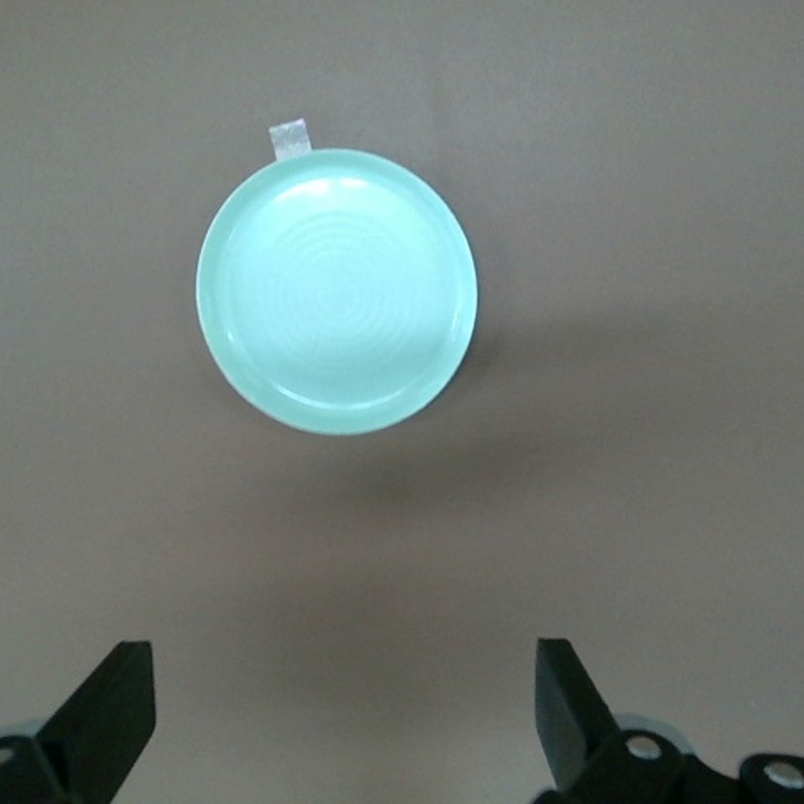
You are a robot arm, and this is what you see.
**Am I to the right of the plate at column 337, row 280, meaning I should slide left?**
Yes.

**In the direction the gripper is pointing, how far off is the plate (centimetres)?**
Roughly 28.4 cm ahead of the tips.

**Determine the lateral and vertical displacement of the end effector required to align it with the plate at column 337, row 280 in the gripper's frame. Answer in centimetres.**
You'd move 2.2 cm to the left and 12.4 cm up.

